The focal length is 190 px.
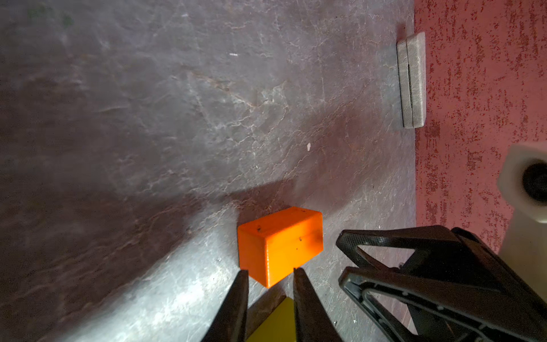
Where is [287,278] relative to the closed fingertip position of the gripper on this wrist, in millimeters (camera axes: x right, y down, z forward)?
(13, 37, 70)

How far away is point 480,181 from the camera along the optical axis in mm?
457

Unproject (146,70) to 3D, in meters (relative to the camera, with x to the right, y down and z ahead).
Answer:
(-0.061, -0.045, 0.093)

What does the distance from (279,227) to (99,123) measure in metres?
0.103

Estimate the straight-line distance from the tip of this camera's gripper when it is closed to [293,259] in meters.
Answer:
0.034

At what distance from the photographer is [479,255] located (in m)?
0.126

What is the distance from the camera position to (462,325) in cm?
9.5

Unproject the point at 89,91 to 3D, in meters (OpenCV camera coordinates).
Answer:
(-0.076, -0.030, 0.080)

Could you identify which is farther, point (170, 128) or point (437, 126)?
point (437, 126)

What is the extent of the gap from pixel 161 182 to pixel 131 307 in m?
0.057

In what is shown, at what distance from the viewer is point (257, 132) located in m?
0.141

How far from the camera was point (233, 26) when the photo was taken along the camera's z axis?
4.94 inches

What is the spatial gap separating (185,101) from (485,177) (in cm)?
64.9

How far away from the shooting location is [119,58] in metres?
0.086

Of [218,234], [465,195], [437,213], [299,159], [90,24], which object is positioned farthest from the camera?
[437,213]

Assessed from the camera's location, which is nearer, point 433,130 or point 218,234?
point 218,234

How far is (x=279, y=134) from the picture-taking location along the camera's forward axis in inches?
6.19

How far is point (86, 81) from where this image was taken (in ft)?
0.260

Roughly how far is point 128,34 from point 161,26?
1.7 centimetres

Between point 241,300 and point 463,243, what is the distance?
0.159m

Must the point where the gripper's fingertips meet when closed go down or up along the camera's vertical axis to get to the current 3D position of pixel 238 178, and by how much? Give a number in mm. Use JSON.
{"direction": "up", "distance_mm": 45}

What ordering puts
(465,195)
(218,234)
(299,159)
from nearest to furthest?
(218,234) → (299,159) → (465,195)

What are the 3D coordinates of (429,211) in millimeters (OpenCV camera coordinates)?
(445, 111, 541)

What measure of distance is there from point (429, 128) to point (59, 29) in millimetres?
660

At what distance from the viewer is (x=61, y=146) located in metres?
0.075

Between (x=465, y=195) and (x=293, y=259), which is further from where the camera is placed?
(x=465, y=195)

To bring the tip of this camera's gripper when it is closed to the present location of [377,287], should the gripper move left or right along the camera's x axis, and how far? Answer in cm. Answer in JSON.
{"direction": "right", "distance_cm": 6.2}
